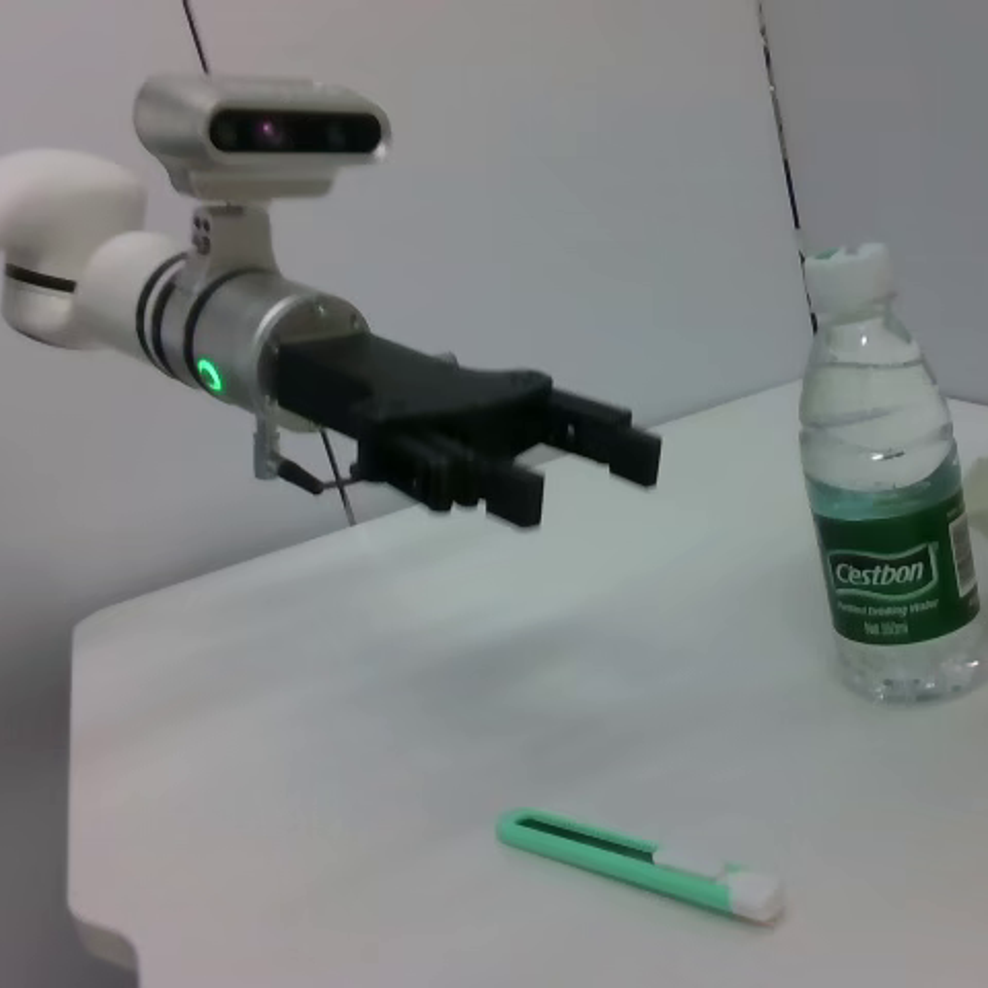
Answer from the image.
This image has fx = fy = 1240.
Tip to tip, the bottle measures about 7 inches.
The distance separating the art knife @ (639,867) and the bottle @ (890,517) is roughly 6 inches.
The bottle is approximately 2 inches in width.
Seen from the camera, the art knife lies at a depth of 16 inches.
